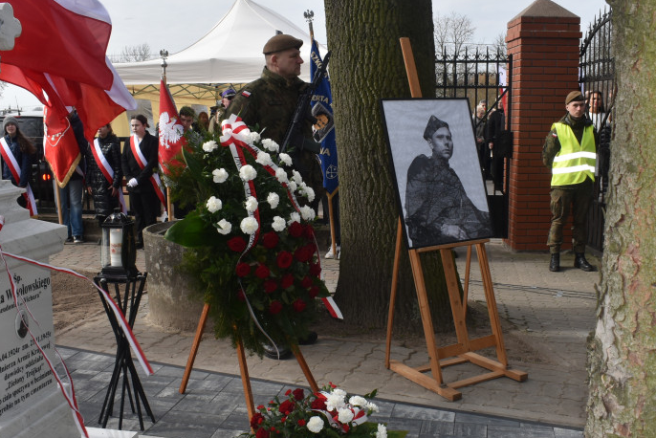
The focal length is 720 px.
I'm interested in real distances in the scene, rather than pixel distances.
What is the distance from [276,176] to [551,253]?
541 centimetres

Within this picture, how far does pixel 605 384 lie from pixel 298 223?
2318 mm

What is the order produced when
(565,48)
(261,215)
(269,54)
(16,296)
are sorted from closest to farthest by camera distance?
(16,296) < (261,215) < (269,54) < (565,48)

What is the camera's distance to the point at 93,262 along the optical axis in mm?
9621

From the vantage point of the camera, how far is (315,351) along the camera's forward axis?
5.45 m

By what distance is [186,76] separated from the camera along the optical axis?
46.3 feet

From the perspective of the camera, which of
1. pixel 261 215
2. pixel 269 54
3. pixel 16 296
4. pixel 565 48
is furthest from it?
pixel 565 48

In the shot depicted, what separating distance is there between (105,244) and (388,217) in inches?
93.0

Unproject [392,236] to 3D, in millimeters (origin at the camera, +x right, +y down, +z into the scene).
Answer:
(511, 141, 5689)

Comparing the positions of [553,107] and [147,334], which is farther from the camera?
[553,107]

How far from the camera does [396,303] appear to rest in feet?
18.9

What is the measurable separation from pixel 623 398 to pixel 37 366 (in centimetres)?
283

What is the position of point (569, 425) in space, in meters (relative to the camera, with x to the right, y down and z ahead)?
(1.38, 1.18, 4.08)

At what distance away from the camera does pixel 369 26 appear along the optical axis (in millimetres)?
5577

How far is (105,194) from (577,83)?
7063 millimetres

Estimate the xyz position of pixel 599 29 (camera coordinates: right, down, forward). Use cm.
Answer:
(337, -236, 894)

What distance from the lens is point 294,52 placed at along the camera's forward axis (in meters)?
5.63

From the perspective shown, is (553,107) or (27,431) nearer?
(27,431)

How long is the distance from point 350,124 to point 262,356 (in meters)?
2.22

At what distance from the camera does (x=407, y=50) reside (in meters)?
4.69

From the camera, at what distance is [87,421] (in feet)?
14.0

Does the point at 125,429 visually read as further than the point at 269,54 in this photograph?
No

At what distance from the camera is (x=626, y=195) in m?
2.05
